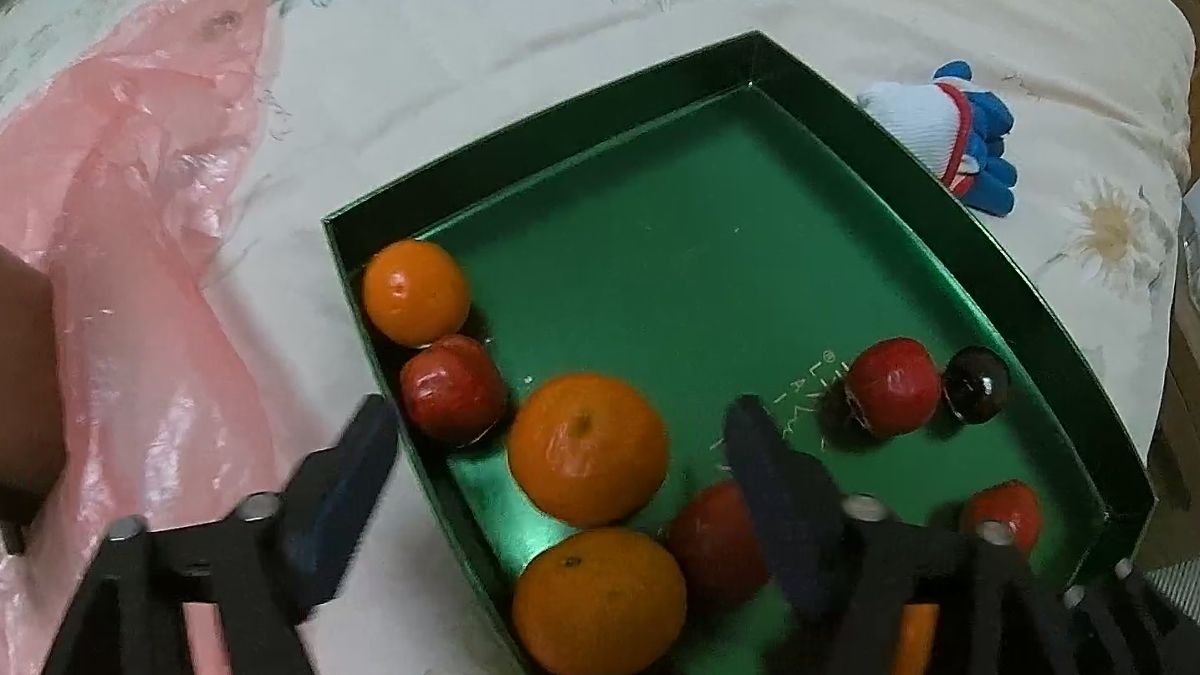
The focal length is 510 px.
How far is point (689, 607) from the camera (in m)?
0.126
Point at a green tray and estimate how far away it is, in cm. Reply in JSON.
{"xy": [731, 54], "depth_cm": 22.5}
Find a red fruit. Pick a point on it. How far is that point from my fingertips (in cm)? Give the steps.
Where the fingertips would meet: pixel (556, 399), depth ≈ 13.1 cm
Red fruit: pixel (452, 386), depth ≈ 14.5 cm
Ahead = object depth - fingertip depth = 14.5 - 13.1 = 1.4 cm
Right of the fingertips ≈ -3.0 cm
Down from the fingertips ≈ 0.1 cm
Straight-line distance = √(ahead² + right² + down²) = √(1.4² + (-3.0)² + 0.1²) = 3.3 cm
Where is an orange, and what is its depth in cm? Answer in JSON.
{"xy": [586, 449], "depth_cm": 12.5}
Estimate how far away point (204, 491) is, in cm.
11.0
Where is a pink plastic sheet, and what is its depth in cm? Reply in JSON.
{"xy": [161, 171], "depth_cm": 19.5}
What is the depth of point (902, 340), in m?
0.139
